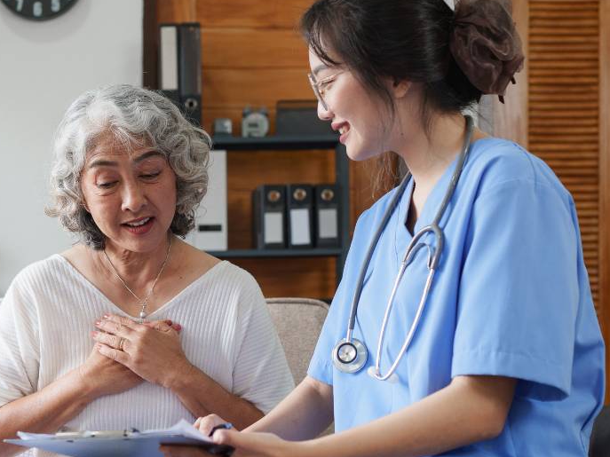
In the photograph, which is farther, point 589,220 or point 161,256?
point 589,220

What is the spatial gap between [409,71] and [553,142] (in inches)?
102

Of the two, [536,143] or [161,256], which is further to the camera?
[536,143]

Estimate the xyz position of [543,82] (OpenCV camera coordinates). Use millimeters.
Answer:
(860, -527, 3688)

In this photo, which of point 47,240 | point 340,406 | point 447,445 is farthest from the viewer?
point 47,240

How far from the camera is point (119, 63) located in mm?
3582

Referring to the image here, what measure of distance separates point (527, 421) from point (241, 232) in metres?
2.59

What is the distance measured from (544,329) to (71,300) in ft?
2.66

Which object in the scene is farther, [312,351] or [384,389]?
[312,351]

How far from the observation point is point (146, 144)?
1606 millimetres

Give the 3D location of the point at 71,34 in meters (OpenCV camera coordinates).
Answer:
(-0.82, -0.68, 3.58)

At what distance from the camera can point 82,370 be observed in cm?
152

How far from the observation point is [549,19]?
3693 millimetres

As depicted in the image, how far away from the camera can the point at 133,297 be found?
5.35ft

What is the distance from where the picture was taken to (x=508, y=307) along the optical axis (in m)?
1.07

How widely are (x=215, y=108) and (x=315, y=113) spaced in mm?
385

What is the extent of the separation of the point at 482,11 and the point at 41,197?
259cm

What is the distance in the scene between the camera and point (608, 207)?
3.67m

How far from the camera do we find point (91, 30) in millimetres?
3582

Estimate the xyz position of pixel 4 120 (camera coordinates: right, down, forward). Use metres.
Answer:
(-1.05, -0.38, 3.56)

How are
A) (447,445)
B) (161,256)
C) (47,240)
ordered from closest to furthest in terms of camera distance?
(447,445)
(161,256)
(47,240)

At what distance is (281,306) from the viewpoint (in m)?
1.94

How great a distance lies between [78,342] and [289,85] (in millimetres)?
2230
